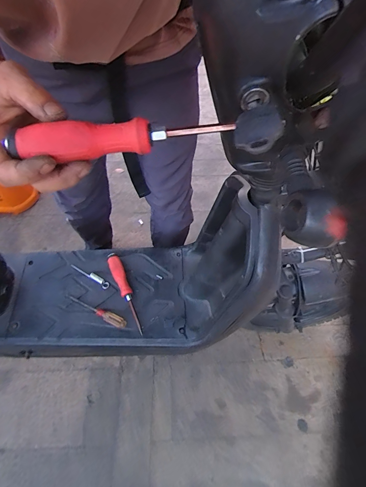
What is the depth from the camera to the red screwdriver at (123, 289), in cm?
66.8
